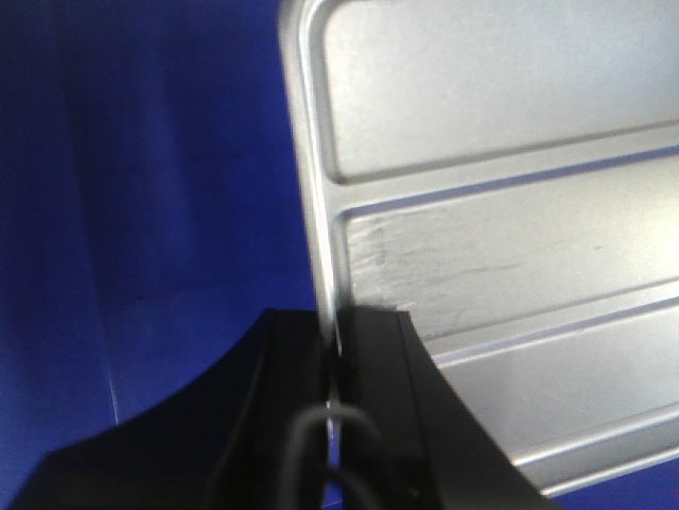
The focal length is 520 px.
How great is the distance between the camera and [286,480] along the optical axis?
6.0cm

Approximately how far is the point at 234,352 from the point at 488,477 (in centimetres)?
4.6

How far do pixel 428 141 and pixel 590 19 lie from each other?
53 millimetres

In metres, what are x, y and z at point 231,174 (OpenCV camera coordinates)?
(-0.047, -0.028, 0.259)

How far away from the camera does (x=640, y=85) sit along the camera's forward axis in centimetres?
13.7

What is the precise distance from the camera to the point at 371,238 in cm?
12.6

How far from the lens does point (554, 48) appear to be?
0.428ft

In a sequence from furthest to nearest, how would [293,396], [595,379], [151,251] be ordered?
[151,251], [595,379], [293,396]

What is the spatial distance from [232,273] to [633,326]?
17.2 cm

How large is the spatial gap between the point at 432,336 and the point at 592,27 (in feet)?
0.29

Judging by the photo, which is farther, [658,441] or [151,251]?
[151,251]

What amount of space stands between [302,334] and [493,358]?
67 mm

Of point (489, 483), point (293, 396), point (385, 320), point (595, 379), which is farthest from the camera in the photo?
point (595, 379)

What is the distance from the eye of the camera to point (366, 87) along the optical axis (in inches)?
4.80

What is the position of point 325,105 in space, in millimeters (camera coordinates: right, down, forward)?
(0, -29, 120)

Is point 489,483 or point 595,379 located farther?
point 595,379

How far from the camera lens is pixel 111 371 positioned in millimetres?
238

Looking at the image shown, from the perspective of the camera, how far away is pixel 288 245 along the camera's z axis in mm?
262

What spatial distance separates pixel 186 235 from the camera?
0.26 metres

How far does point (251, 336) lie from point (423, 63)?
75mm

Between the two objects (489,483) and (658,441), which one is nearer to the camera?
(489,483)

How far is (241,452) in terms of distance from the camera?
0.07m

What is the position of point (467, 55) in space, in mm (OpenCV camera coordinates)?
(34, -42, 126)
